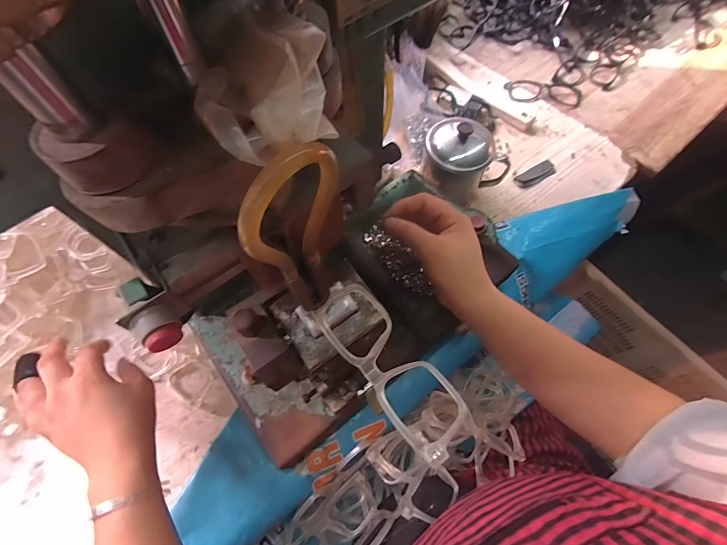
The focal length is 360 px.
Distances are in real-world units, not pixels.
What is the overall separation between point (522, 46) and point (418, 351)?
27.17 inches

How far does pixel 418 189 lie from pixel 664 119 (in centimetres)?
52.0

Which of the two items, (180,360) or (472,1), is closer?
(180,360)

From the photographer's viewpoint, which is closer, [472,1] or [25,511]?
[25,511]

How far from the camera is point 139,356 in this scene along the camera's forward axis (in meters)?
0.463

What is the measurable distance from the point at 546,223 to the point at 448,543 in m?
0.404

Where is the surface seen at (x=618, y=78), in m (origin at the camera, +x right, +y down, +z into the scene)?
(0.483, -0.367, 0.686)

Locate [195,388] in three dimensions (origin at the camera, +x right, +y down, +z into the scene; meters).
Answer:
(-0.205, 0.141, 0.442)

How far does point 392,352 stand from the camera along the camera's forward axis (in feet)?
1.361

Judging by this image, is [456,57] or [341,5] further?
[456,57]

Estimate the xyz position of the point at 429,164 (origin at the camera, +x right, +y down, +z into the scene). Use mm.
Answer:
(93, -154, 515)

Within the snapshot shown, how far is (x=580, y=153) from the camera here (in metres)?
0.588

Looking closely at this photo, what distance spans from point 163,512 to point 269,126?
34.7 cm

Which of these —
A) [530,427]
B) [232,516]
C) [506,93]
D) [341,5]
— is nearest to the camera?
[341,5]

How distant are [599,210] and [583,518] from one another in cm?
43.0

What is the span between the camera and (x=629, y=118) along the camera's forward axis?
2.155 feet

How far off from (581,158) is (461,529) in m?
0.565

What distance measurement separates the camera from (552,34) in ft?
2.358

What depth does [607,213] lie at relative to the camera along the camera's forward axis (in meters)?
0.531

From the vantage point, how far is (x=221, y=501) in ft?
1.254

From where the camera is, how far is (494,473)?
1.458 ft

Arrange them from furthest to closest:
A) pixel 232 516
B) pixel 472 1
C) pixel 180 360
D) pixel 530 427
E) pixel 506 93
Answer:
pixel 472 1, pixel 506 93, pixel 530 427, pixel 180 360, pixel 232 516

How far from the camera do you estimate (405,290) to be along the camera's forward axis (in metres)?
0.424
